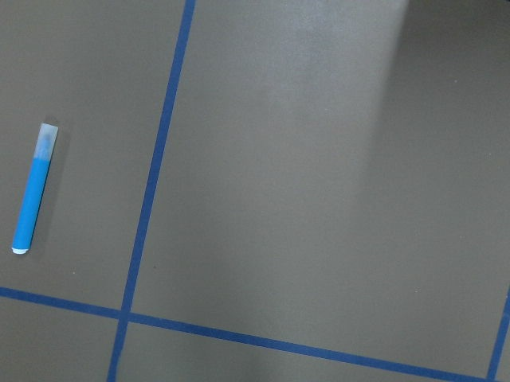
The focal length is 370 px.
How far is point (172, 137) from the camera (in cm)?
37.6
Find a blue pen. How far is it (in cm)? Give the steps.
Location: (34, 192)
Opposite edges: (19, 253), (50, 125)
Size in the image = sqrt((50 - 19)**2 + (253 - 125)**2) = 132 px
Physical size ~ 13.2 cm
Depth = focal length * physical size / size in the image = 370 * 13.2 / 132 = 37.0 cm
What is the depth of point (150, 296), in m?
0.383
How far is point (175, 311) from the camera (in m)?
0.385
